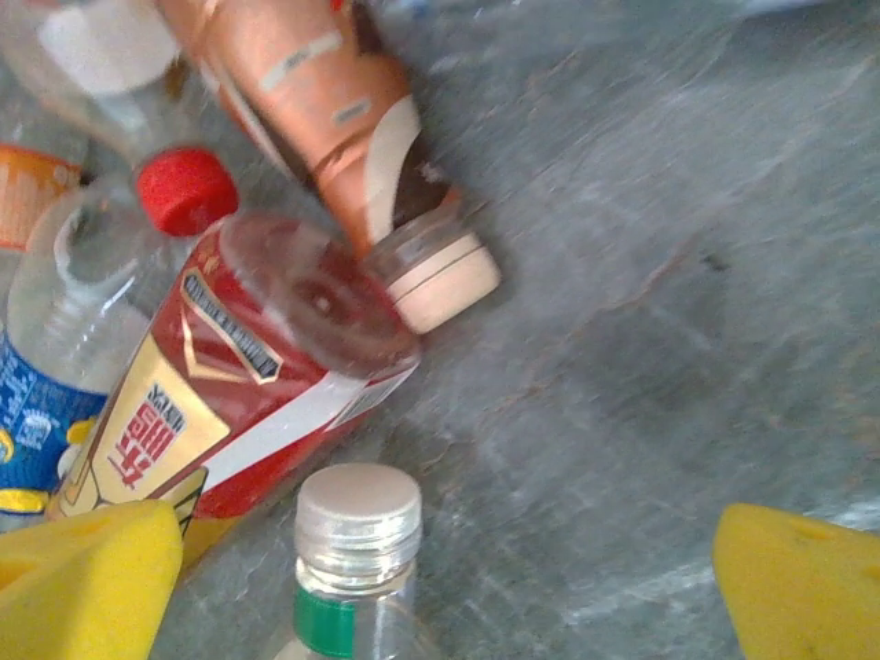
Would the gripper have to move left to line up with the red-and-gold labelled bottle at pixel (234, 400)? yes
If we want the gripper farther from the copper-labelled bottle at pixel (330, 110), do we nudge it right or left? right
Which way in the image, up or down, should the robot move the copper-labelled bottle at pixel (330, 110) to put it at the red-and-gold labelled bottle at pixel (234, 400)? down
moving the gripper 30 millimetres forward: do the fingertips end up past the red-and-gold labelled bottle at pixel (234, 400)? no
